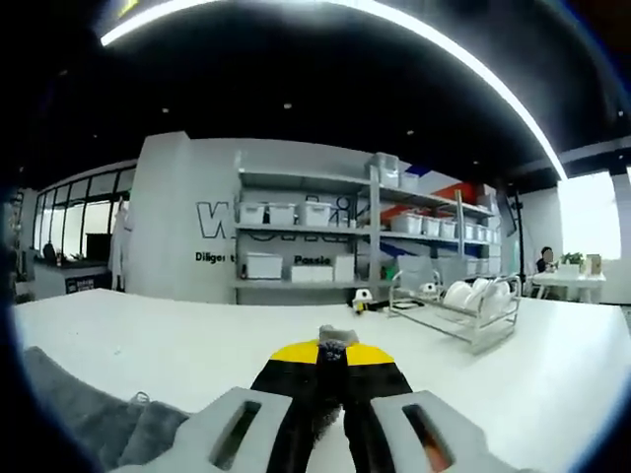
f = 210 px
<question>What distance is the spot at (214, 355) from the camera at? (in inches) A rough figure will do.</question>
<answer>Approximately 15 inches.</answer>
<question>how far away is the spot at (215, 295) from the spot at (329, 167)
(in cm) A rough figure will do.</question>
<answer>I'd say 234 centimeters.</answer>
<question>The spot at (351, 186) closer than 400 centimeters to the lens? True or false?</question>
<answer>True</answer>
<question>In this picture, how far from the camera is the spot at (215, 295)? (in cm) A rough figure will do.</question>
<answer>I'd say 233 centimeters.</answer>
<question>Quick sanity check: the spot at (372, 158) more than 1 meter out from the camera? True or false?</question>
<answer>True</answer>
